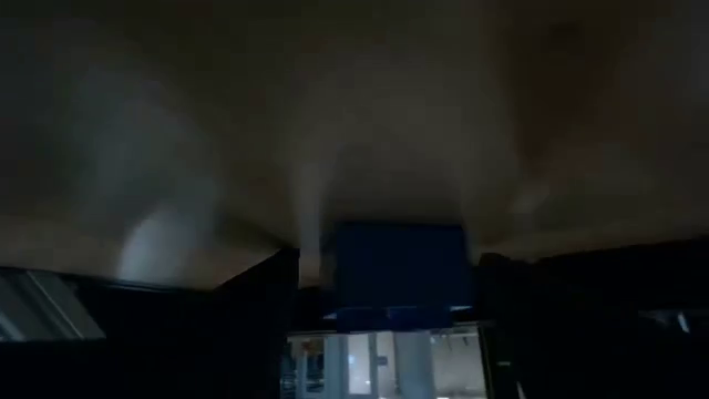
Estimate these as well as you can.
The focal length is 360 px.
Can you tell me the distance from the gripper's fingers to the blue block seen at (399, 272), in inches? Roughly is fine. roughly 1 in
